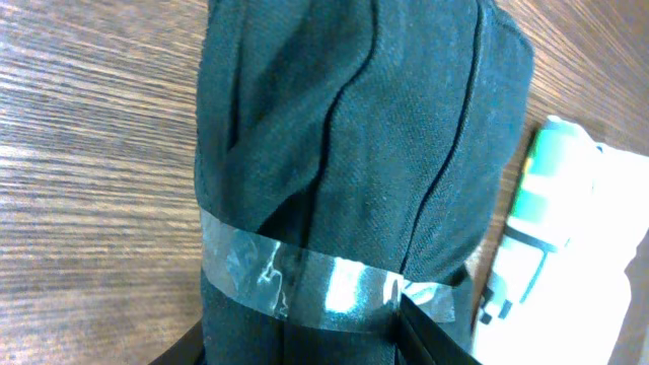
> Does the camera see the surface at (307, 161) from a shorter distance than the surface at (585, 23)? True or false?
True.
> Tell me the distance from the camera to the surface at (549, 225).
18.6cm.
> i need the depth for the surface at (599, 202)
21.3cm.
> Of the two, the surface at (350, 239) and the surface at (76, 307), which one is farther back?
The surface at (76, 307).
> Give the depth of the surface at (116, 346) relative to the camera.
10.1cm.
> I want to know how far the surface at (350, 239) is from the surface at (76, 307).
8.4cm.
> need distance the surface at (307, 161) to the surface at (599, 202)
23.5cm.
